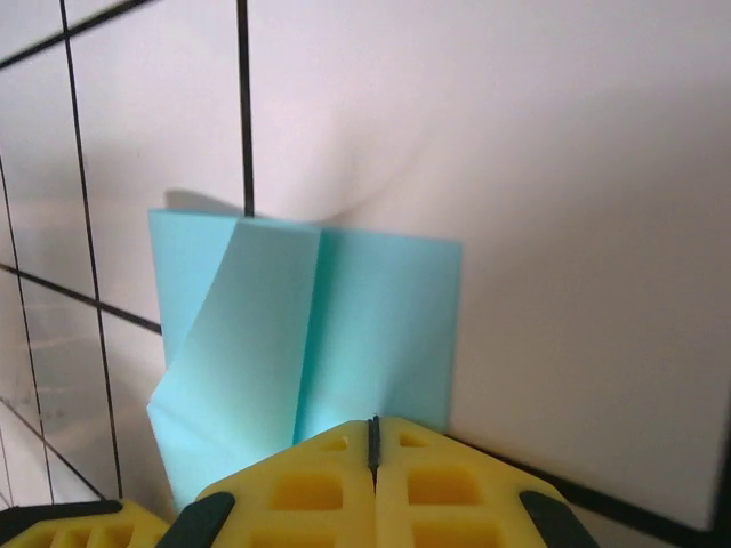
Question: How far away from the viewer does the spot at pixel (x=216, y=380) sit? No need to be exact. Write numbers in words.
Answer: Five inches

Question: How far away from the viewer does the spot at pixel (x=298, y=467) sit? No need to be exact. Write numbers in words.
Answer: Three inches

Question: How far away from the viewer does the spot at pixel (x=410, y=147) sit? No need to be exact. Write numbers in words.
Answer: Three inches

Question: How far away from the viewer does the spot at pixel (x=428, y=355) sit? No need to be exact. Write numbers in words.
Answer: Three inches

Question: Taking depth into account, what's the distance between the spot at pixel (x=410, y=147) and the spot at pixel (x=298, y=467)? No need to be exact. Write numbers in words.
Answer: Two inches

Question: Quick check: how far is the spot at pixel (x=216, y=380) from the spot at pixel (x=643, y=341)? No need to be exact. Write numbers in words.
Answer: Four inches

Question: What distance is there between the spot at pixel (x=567, y=105) and the spot at pixel (x=428, y=355)? No need to be exact. Write numbers in words.
Answer: Two inches

